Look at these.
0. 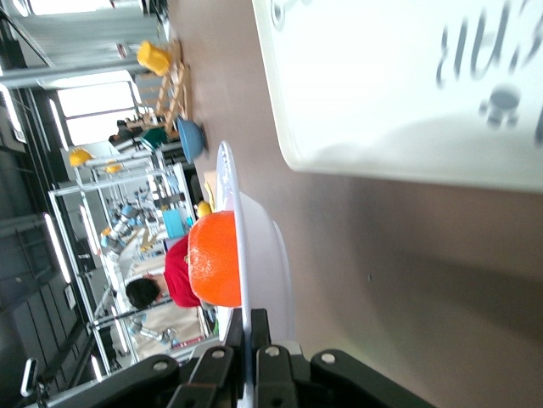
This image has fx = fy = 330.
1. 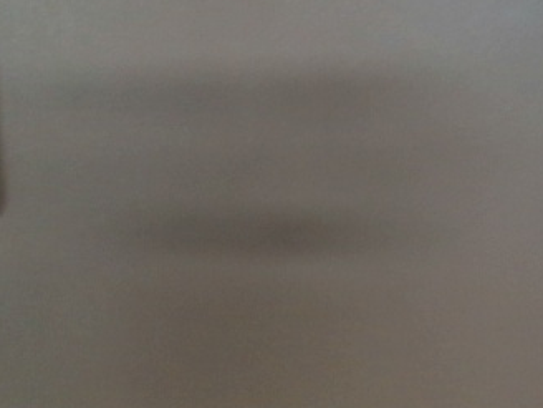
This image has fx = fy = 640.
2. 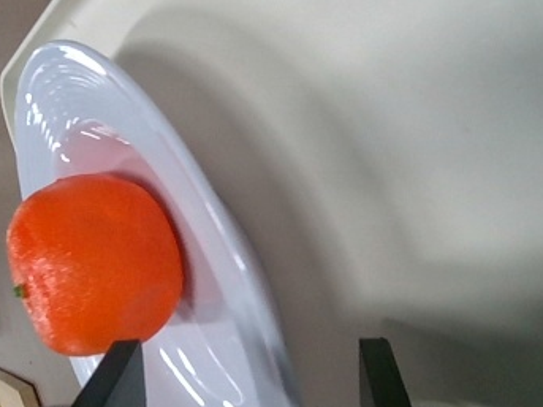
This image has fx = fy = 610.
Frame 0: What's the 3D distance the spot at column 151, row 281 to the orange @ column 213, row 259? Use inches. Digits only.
79.0

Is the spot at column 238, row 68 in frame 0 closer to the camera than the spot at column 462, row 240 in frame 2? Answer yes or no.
no

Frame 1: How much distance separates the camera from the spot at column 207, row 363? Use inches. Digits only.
22.2

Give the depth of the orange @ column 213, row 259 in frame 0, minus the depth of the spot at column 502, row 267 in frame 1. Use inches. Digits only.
-10.5

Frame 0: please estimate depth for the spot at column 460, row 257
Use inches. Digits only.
8.4

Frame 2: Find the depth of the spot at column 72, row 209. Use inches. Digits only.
9.1

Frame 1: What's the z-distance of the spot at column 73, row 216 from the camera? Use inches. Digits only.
21.7

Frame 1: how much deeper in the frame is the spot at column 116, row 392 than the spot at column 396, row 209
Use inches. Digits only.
4.2

